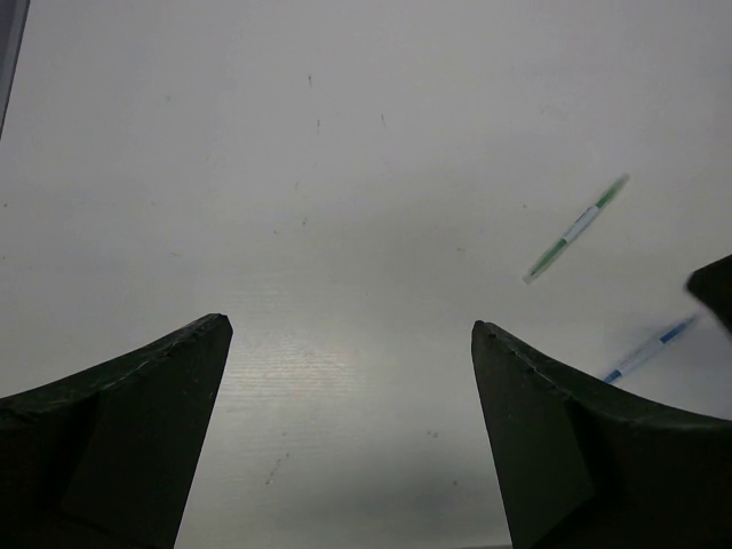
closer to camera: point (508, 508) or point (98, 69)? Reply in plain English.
The closer one is point (508, 508).
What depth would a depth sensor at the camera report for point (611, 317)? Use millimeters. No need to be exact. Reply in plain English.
388 mm.
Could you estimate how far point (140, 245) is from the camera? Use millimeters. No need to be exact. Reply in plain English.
About 395 mm from the camera.
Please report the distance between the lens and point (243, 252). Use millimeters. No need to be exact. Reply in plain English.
About 396 mm from the camera.
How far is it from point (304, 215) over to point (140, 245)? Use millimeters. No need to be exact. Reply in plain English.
It comes to 148 mm.
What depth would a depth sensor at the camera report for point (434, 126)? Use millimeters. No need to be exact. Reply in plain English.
Approximately 440 mm.
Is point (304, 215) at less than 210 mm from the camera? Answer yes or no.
no
